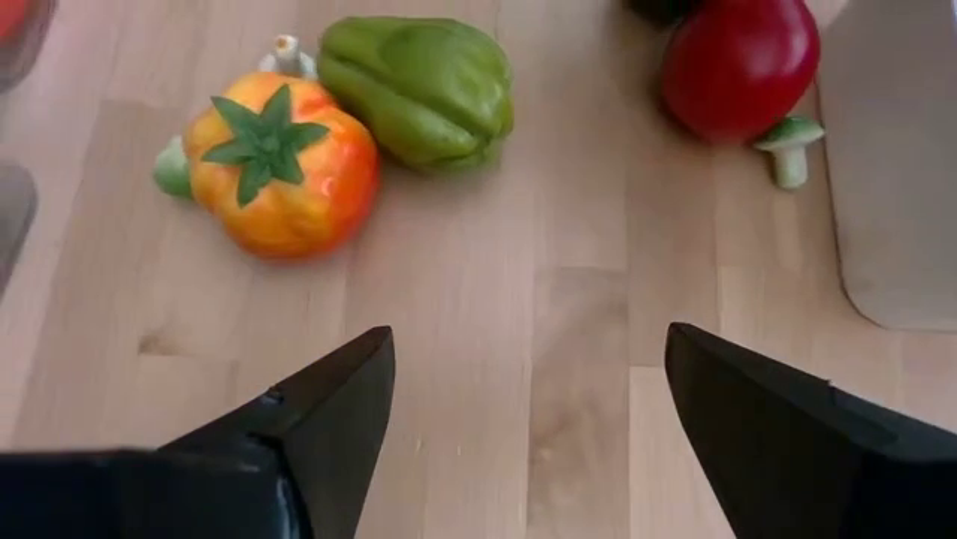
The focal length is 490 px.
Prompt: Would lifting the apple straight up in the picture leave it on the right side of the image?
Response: yes

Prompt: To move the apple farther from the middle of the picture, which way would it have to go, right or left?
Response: right

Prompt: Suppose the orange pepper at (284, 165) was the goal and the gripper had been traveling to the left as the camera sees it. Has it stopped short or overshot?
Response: stopped short

